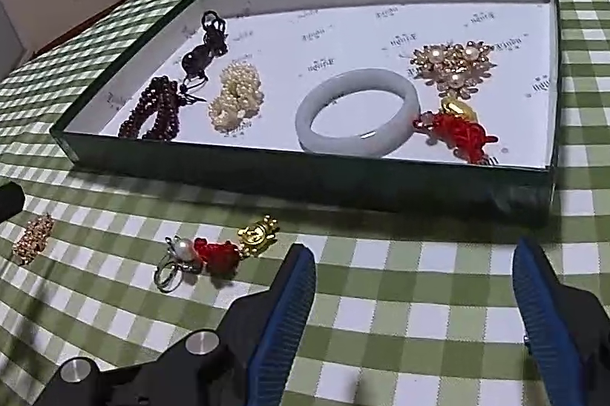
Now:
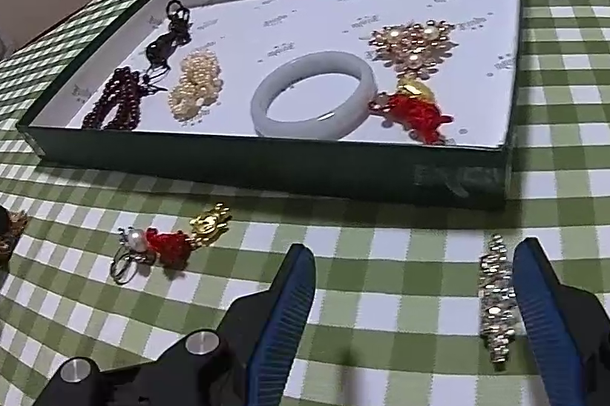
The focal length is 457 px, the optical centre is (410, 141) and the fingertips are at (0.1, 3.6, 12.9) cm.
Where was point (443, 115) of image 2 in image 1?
[488, 135]
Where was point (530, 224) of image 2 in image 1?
[569, 239]
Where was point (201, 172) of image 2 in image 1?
[246, 184]
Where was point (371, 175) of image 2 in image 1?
[417, 191]
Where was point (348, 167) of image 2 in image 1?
[394, 183]
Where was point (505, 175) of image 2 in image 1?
[550, 193]
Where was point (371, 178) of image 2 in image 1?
[417, 195]
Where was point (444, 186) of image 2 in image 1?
[491, 203]
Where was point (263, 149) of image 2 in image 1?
[308, 163]
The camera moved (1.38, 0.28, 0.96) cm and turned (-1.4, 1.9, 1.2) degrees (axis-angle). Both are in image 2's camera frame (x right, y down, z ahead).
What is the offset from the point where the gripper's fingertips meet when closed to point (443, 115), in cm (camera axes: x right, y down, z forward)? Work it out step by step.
In image 1: (488, 135)
Lens distortion: small
With the camera's turn undone = (488, 135) rotated by (1.4, -1.9, -1.2) degrees = (472, 122)
Parallax in x = 472 - 443 = 29 px
Pixels from centre = 472 - 410 = 62 px
Depth = (focal length · move right - pixels from centre · move ahead) / parallax = (457 · 1.38 - 62 · 0.96) / 29 = (630.66 - 59.52) / 29 = 571.14 / 29 = 19.7 cm
Right of the camera = (x - centre x) · depth / focal length = (443 - 410) · 19.7 / 457 = 1.4 cm
Down from the camera = (y - centre y) · depth / focal length = (115 - 141) · 19.7 / 457 = -1.1 cm
Offset = (right, down, depth) - fingertips = (1.4, -1.1, 19.7) - (0.1, 3.6, 12.9) = (1.3, -4.7, 6.8) cm
Between the fingers? no
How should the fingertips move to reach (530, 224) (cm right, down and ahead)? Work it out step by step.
In image 1: (569, 239)
Lens distortion: too large to triangulate
Depth ≈ 16.9 cm
Right of the camera ≈ 4.6 cm
Down from the camera ≈ 3.2 cm
Offset = (right, down, depth) - fingertips = (4.6, 3.2, 16.9) - (0.1, 3.6, 12.9) = (4.5, -0.4, 4.0) cm
Between the fingers? no
